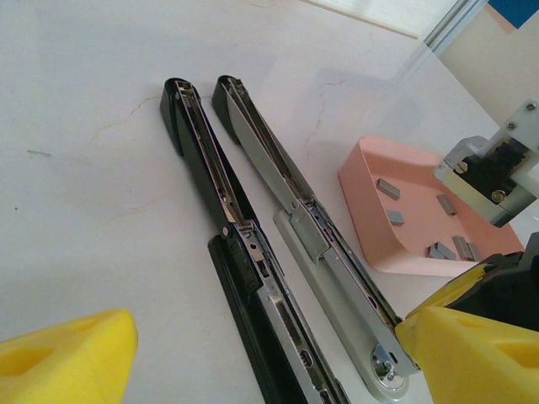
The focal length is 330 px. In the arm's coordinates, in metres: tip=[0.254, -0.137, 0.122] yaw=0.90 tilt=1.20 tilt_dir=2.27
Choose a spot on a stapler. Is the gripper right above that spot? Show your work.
Stapler: at (253, 244)
Spot straight below the gripper: (181, 394)
Offset right in the picture ≈ 0.025 m
Offset up in the picture ≈ 0.081 m
Picture right, in the arm's axes = (cos(yaw), sin(yaw)) = (cos(0.90), sin(0.90)) = (0.622, 0.783)
Picture up, in the arm's axes = (-sin(yaw), cos(yaw)) = (-0.783, 0.622)
Move = offset right × picture right + offset up × picture up = 0.025 × (0.622, 0.783) + 0.081 × (-0.783, 0.622) = (-0.048, 0.070) m
Target = tip + move = (0.254, -0.137) + (-0.048, 0.070) = (0.206, -0.067) m
Length of the move = √((-0.048)² + 0.070²) = 0.085 m
Lined up (within 0.02 m)? 0.085 ≥ 0.02, so no
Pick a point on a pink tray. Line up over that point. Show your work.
Pink tray: at (364, 198)
Spot straight below the gripper: (181, 394)
Offset right in the picture ≈ 0.125 m
Offset up in the picture ≈ 0.154 m
Picture right, in the arm's axes = (cos(yaw), sin(yaw)) = (cos(0.90), sin(0.90)) = (0.622, 0.783)
Picture up, in the arm's axes = (-sin(yaw), cos(yaw)) = (-0.783, 0.622)
Move = offset right × picture right + offset up × picture up = 0.125 × (0.622, 0.783) + 0.154 × (-0.783, 0.622) = (-0.043, 0.194) m
Target = tip + move = (0.254, -0.137) + (-0.043, 0.194) = (0.211, 0.057) m
Length of the move = √((-0.043)² + 0.194²) = 0.199 m
Lined up before the move (within 0.02 m)? 0.199 ≥ 0.02, so no
